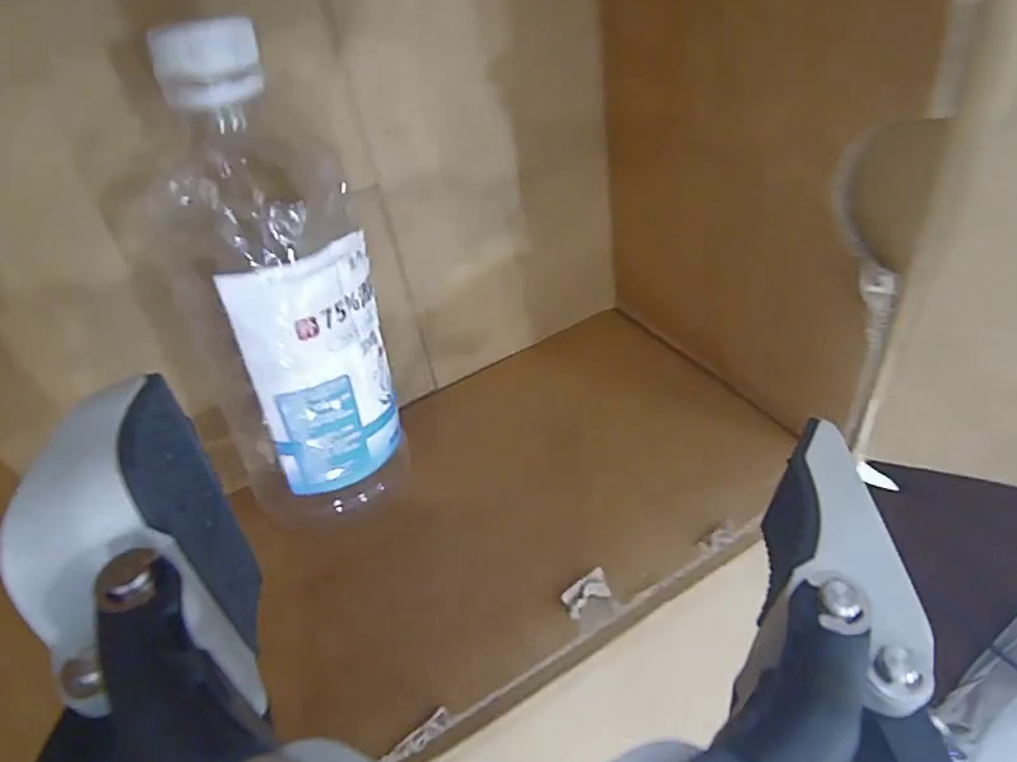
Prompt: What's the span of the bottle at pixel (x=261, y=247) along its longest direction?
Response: 0.188 m.

